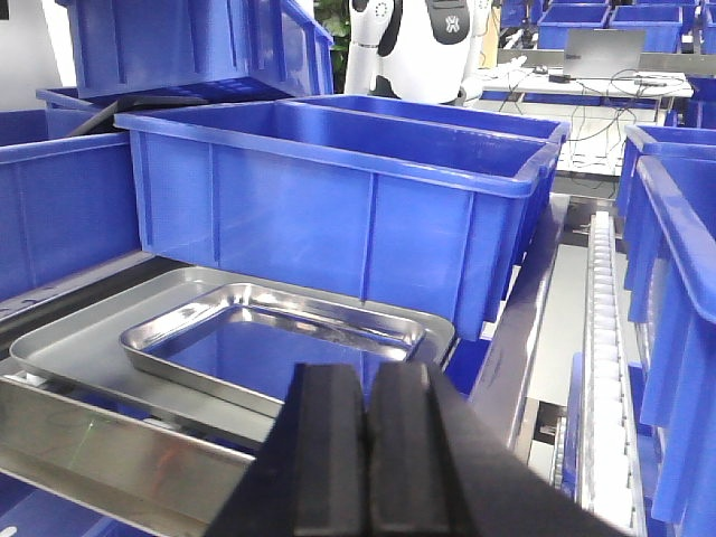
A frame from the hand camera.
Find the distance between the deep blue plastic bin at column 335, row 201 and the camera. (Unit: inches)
22.2 in.

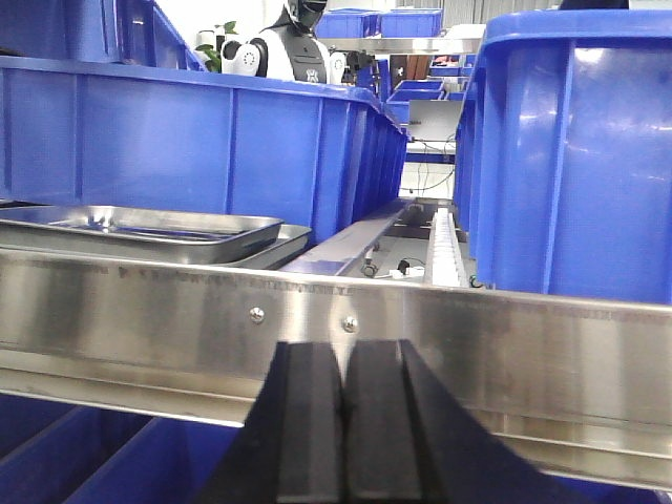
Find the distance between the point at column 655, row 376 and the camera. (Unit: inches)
10.5 in.

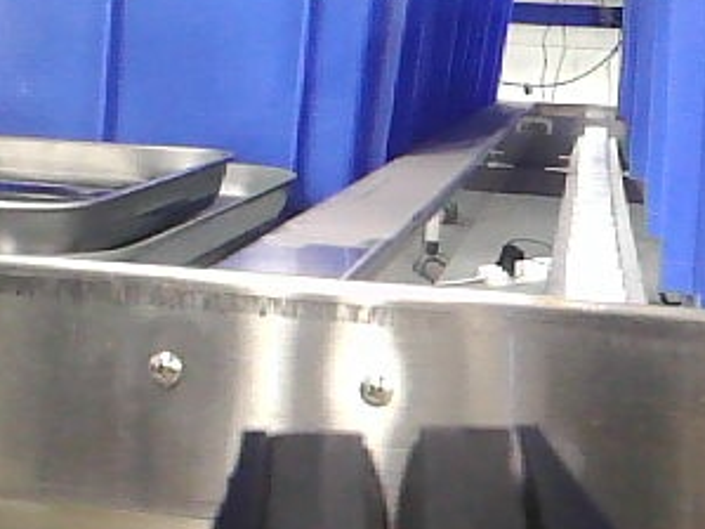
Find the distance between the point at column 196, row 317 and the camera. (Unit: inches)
11.9 in.

